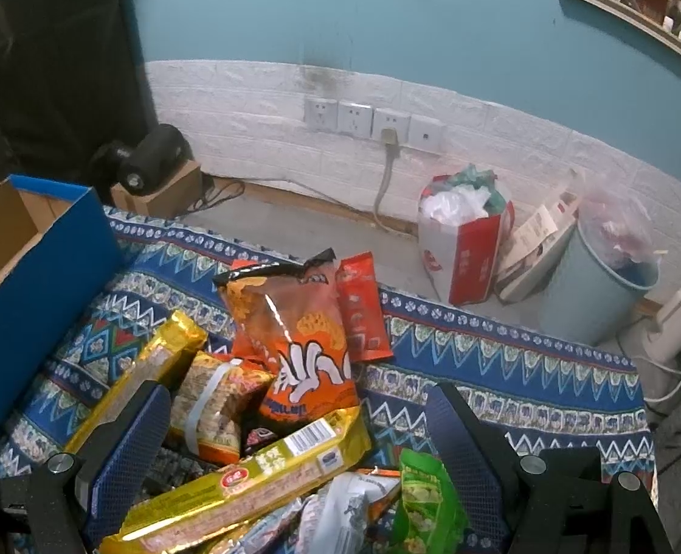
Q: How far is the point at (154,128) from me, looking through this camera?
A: 1.008 metres.
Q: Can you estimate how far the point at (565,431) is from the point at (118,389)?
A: 0.421 metres.
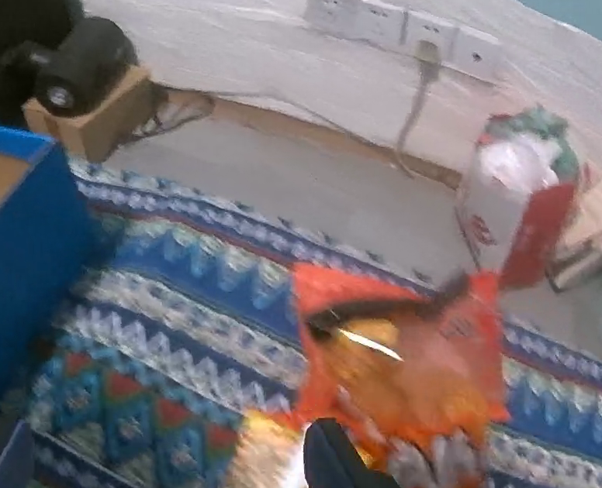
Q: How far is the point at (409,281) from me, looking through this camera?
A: 0.343 metres.
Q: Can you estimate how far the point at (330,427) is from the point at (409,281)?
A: 0.249 metres.
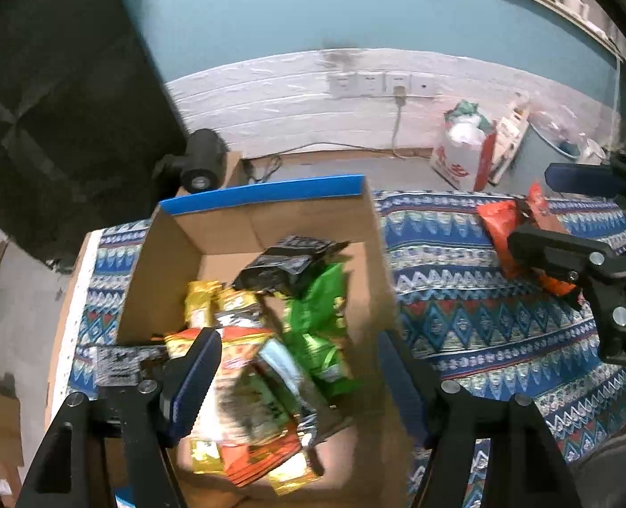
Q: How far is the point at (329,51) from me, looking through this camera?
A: 0.619 metres.
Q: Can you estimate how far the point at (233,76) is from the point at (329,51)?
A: 0.293 metres.
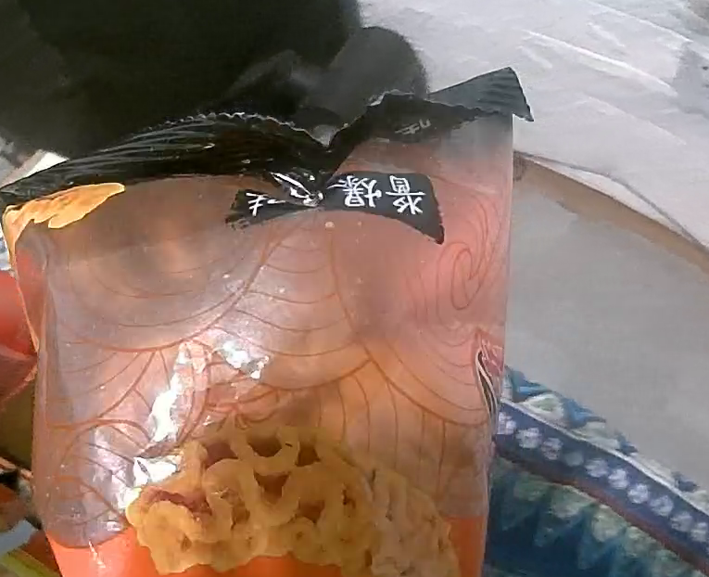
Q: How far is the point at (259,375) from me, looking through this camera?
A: 0.068 metres.
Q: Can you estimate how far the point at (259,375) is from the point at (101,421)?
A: 0.023 metres.
